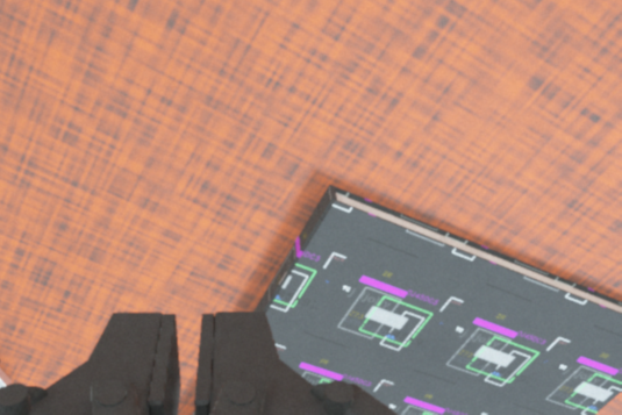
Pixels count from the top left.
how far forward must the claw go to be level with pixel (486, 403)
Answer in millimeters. 92 millimetres
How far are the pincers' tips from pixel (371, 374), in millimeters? 152 millimetres
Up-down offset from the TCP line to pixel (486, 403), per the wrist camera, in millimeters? down: 119 millimetres
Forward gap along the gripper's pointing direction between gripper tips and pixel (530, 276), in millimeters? 94 millimetres
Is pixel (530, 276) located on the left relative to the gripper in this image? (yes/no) no
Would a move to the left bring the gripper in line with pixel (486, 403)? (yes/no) no
